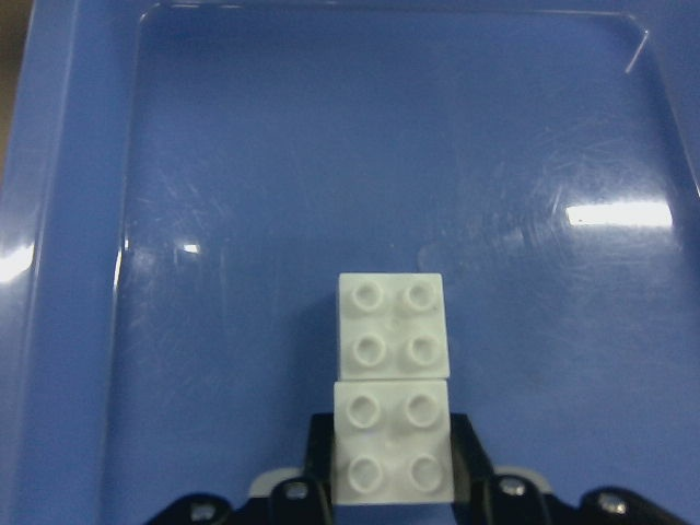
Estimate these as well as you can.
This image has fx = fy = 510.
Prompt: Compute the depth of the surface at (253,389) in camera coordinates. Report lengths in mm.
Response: Looking through the camera, the surface at (253,389) is about 160 millimetres away.

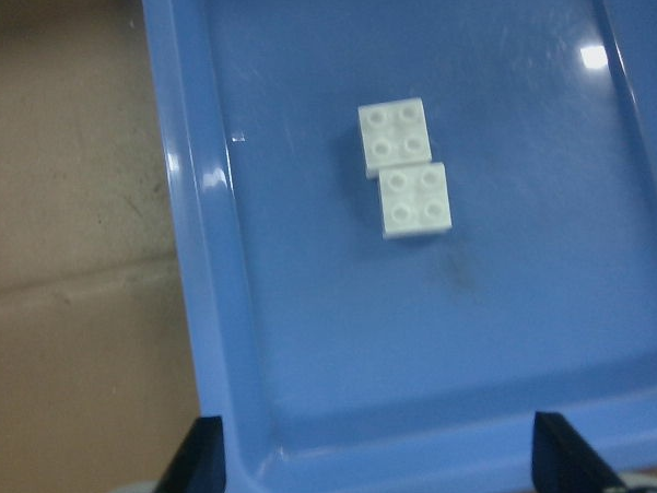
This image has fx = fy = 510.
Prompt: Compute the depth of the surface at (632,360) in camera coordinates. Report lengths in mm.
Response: Looking through the camera, the surface at (632,360) is about 246 millimetres away.

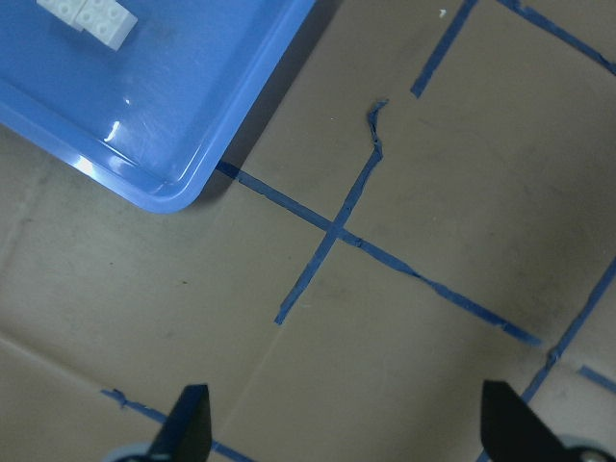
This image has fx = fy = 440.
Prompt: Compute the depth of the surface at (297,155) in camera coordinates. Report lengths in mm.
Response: Looking through the camera, the surface at (297,155) is about 389 millimetres away.

